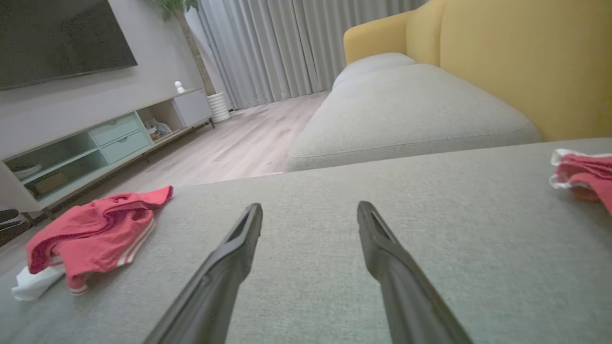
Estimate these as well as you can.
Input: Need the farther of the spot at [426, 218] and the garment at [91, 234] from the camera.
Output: garment at [91, 234]
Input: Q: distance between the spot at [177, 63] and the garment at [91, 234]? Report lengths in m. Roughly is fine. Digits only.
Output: 3.4
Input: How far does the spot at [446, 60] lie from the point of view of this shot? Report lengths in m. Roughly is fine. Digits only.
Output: 1.1
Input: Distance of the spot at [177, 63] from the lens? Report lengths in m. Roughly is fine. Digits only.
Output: 2.9
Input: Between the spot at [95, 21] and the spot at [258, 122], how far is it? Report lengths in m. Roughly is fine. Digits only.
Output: 1.6
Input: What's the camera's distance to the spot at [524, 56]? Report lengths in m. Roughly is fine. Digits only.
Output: 0.5
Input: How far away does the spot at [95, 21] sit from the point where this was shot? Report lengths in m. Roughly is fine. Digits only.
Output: 1.9
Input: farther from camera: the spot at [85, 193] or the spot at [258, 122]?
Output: spot at [258, 122]
